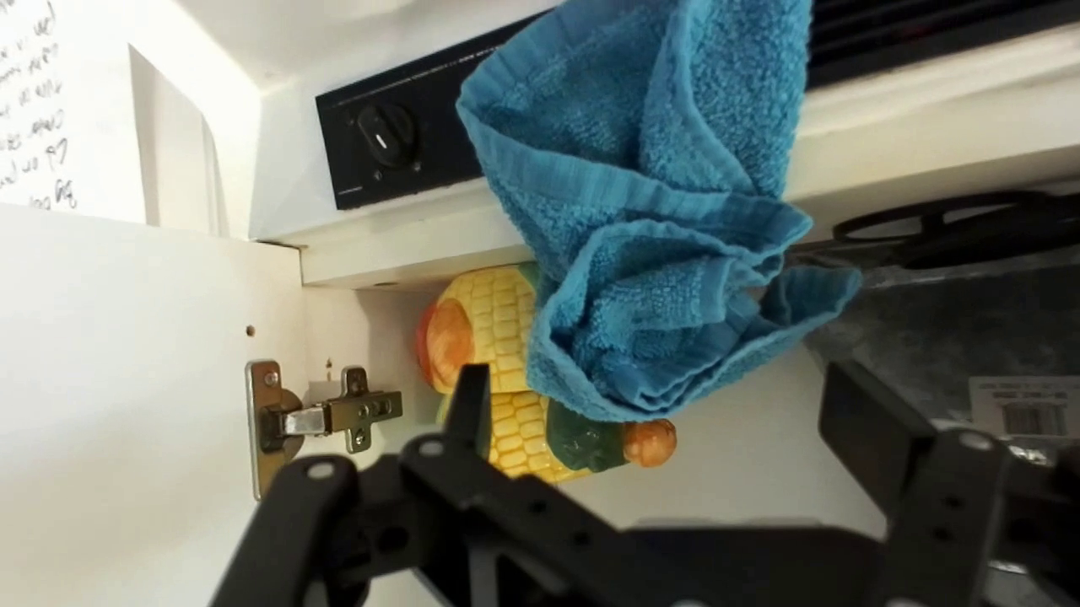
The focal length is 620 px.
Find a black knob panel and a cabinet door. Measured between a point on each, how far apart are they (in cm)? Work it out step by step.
Black knob panel: at (397, 135), depth: about 25.4 cm
Cabinet door: at (126, 353), depth: about 24.3 cm
Offset in the image plane: about 13.6 cm
Depth offset = 25.4 - 24.3 = 1.1 cm
Distance = sqrt(offset in the image plane^2 + depth offset^2) = sqrt(13.6^2 + 1.1^2) = 13.6 cm
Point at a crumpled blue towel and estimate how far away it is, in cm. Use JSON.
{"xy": [624, 203], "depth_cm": 20.4}
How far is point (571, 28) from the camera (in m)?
0.206
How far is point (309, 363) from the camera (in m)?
0.338
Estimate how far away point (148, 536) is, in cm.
24.2
